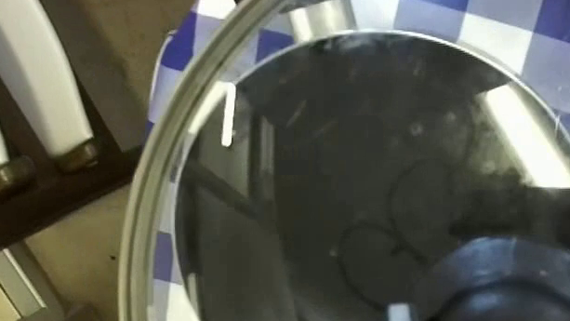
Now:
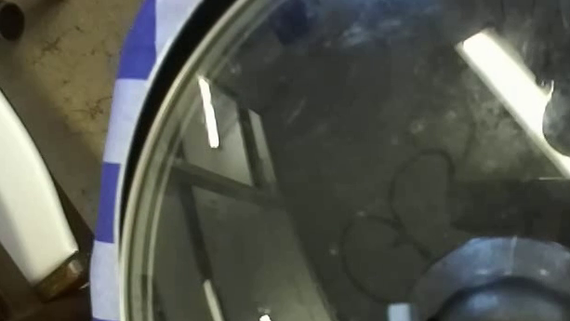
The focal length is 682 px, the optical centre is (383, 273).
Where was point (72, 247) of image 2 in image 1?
[89, 134]
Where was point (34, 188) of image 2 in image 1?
[57, 77]
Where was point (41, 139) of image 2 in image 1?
[45, 3]
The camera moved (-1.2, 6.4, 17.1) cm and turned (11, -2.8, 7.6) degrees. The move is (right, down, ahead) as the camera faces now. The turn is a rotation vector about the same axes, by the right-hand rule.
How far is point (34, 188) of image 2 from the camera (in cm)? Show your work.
Same point in image 1: (57, 77)
Lens distortion: small
Without the rotation = (57, 77) rotated by (-11, 2.8, -7.6) degrees = (92, 255)
Shift in y = 255 - 188 = 67 px
Pixels from centre = 255 - 273 = -18 px
Depth = (focal length * move down - pixels from centre * move ahead) / shift = (682 * 6.4 - (-18) * 17.1) / 67 = (4364.8 - (-307.8)) / 67 = 4672.6 / 67 = 69.7 cm
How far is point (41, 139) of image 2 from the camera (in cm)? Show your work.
Same point in image 1: (45, 3)
Lens distortion: small
Without the rotation = (45, 3) rotated by (-11, 2.8, -7.6) degrees = (79, 190)
Shift in y = 190 - 139 = 51 px
Pixels from centre = 190 - 273 = -83 px
Depth = (focal length * move down - pixels from centre * move ahead) / shift = (682 * 6.4 - (-83) * 17.1) / 51 = (4364.8 - (-1419.3)) / 51 = 5784.1 / 51 = 113.4 cm
